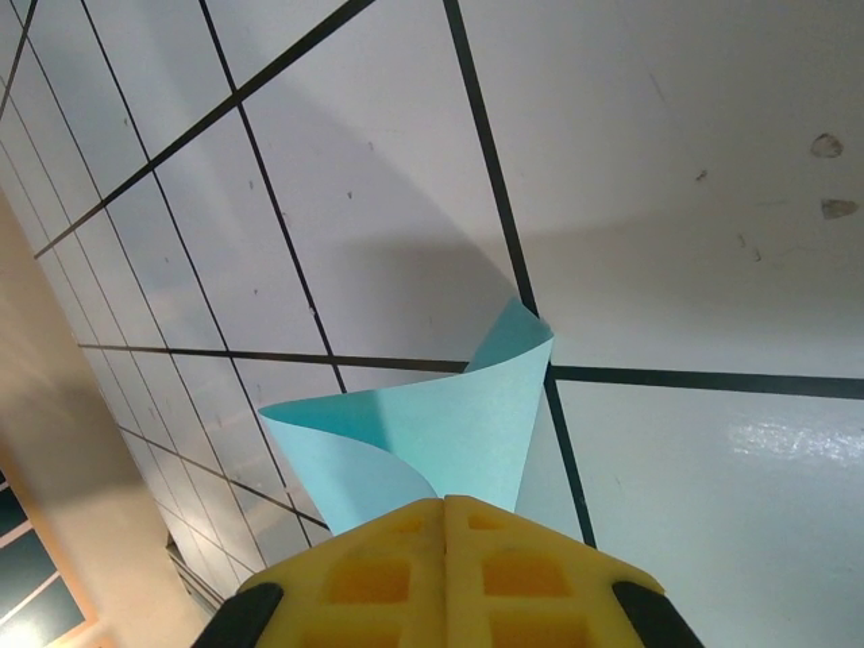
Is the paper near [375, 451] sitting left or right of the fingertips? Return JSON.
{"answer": "left"}

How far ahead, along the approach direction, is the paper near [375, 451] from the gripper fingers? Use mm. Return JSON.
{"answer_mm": 27}

